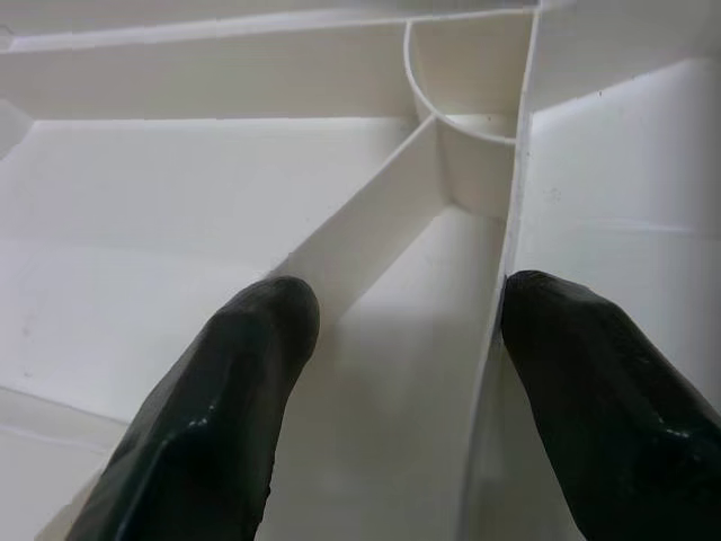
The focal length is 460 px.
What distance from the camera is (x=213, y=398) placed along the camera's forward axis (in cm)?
6.0

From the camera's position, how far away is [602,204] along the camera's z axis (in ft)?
0.390

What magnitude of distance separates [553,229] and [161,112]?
0.159 m

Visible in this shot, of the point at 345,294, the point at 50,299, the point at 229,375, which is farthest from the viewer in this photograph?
the point at 50,299

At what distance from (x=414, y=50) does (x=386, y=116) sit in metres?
0.029

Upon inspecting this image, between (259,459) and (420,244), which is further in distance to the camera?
(420,244)

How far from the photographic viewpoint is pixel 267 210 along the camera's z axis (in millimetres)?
153

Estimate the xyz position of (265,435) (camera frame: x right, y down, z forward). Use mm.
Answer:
(-15, 26, 70)

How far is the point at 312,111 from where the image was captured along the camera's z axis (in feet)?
0.514

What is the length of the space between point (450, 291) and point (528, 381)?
0.132 feet

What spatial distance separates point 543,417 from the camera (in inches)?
3.13

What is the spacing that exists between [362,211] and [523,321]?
49mm

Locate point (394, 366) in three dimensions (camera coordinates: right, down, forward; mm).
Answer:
(8, 24, 114)

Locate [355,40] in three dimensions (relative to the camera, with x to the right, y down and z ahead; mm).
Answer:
(-2, -66, 127)

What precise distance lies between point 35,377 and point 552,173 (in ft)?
0.564

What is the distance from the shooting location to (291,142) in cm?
16.1

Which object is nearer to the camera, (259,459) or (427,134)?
(259,459)

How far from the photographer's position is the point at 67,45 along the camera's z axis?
0.561 feet

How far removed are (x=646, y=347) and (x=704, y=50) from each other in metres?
0.104

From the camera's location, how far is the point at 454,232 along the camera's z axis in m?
0.129

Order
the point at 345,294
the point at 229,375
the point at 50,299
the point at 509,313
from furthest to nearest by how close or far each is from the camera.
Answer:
the point at 50,299, the point at 345,294, the point at 509,313, the point at 229,375

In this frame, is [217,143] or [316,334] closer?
[316,334]

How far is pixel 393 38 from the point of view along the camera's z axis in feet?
0.396
